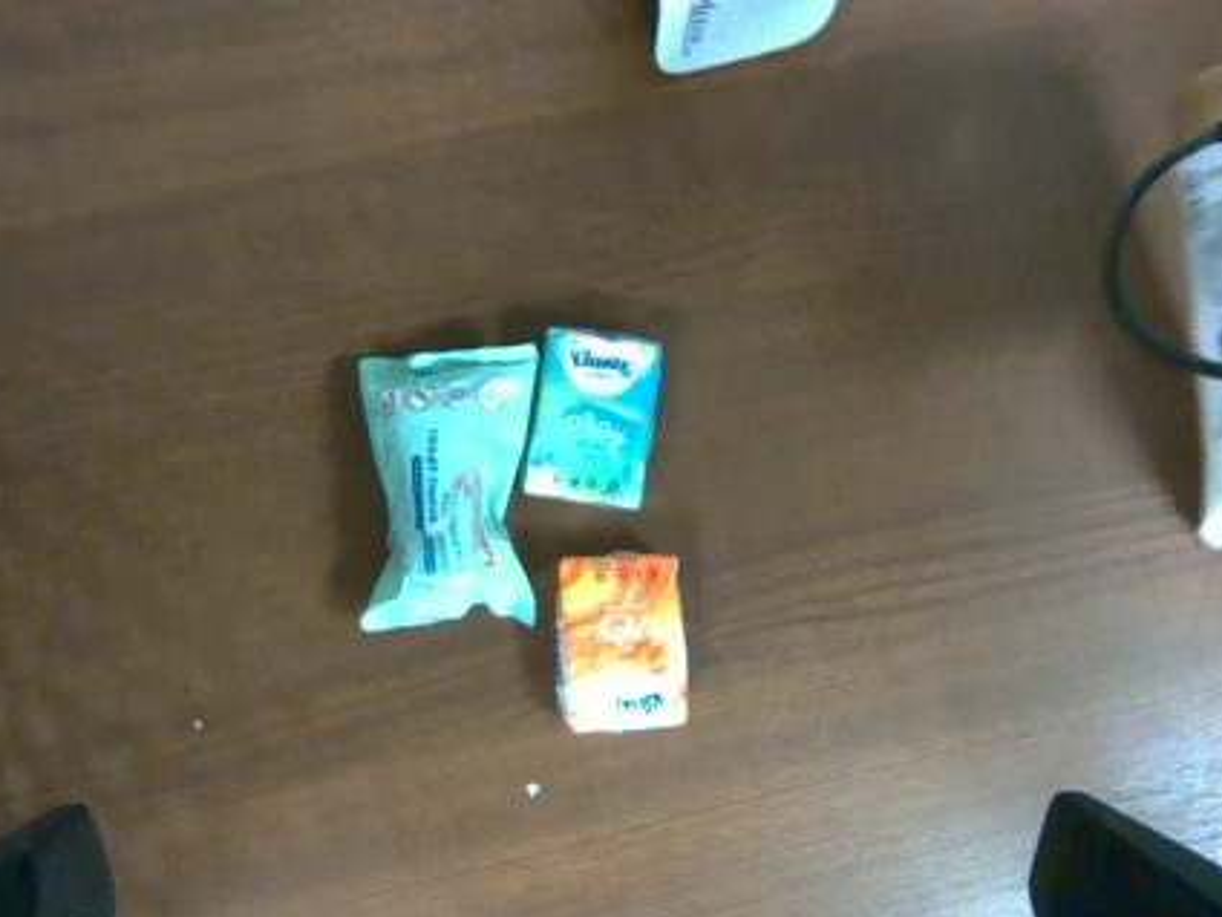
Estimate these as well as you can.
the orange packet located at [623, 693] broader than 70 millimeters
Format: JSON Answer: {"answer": false}
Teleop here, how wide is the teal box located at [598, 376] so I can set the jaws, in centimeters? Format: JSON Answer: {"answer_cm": 5.0}
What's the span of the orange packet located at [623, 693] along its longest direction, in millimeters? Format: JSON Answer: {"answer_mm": 76}
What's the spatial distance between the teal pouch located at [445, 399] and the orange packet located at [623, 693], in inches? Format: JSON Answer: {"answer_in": 5.8}
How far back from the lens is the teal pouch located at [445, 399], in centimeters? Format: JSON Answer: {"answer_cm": 39.4}
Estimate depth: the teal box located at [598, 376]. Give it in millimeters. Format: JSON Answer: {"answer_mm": 411}
